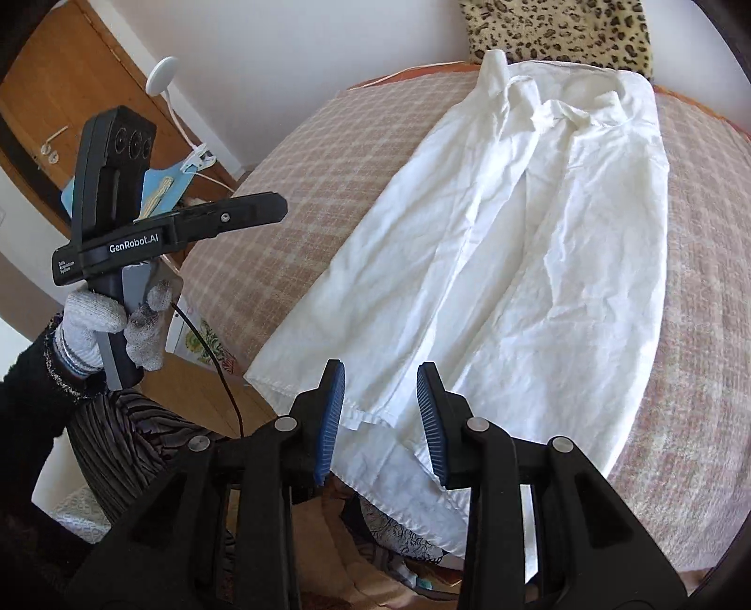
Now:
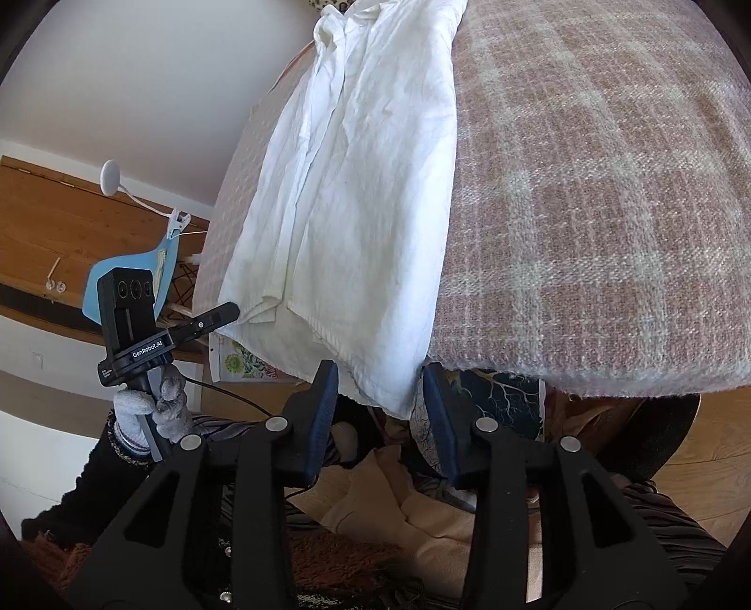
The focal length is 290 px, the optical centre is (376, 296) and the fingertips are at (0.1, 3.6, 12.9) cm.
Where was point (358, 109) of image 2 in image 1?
[565, 257]
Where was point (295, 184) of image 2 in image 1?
[446, 283]
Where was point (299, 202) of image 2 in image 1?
[447, 307]
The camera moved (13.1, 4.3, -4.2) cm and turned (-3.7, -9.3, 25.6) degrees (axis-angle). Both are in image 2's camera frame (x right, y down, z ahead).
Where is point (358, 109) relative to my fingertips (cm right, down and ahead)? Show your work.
Match in image 1: (565, 257)
Lens distortion: too large to triangulate
Depth ≈ 19.0 cm
Right of the camera ≈ -1.4 cm
Down from the camera ≈ -14.5 cm
From the fingertips = (right, down, depth) - fingertips = (-1.4, -14.5, 19.0) - (0.1, 3.6, 12.9) = (-1.5, -18.1, 6.1) cm
Between the fingers? no
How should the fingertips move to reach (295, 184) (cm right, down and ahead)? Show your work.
Match in image 1: (446, 283)
Lens distortion: small
Without the rotation = (446, 283) rotated by (3.7, 9.3, -25.6) degrees = (480, 222)
Parallax in x = 480 - 295 = 185 px
Pixels from centre = 480 - 376 = 104 px
Depth = (focal length · move right - pixels from centre · move ahead) / parallax = (290 · 13.1 - 104 · (-4.2)) / 185 = (3799 - (-436.8)) / 185 = 4235.8 / 185 = 22.9 cm
Right of the camera ≈ -7.0 cm
Down from the camera ≈ -9.6 cm
From the fingertips = (right, down, depth) - fingertips = (-7.0, -9.6, 22.9) - (0.1, 3.6, 12.9) = (-7.1, -13.2, 10.0) cm
Between the fingers? no
